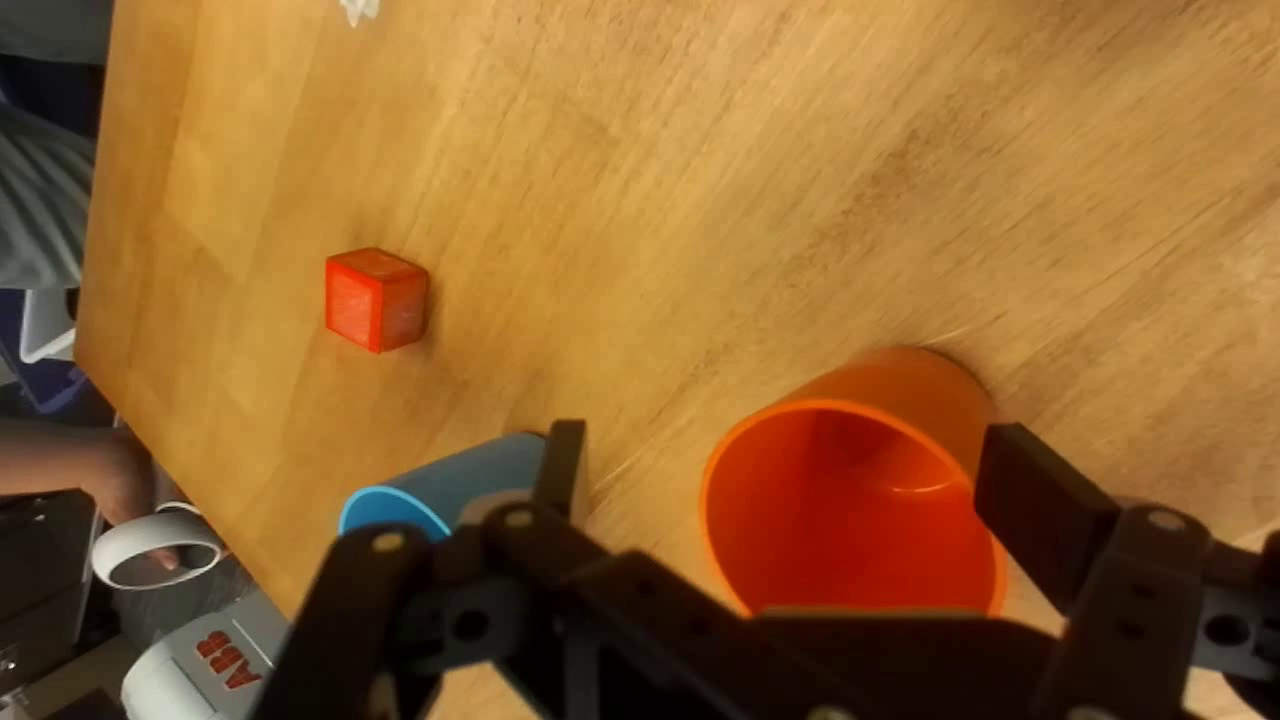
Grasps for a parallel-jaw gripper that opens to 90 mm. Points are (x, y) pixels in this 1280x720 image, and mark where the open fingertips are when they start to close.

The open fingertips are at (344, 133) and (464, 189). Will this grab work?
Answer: No

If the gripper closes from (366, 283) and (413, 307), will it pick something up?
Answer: No

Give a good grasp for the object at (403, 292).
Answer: [[338, 234], [449, 295]]

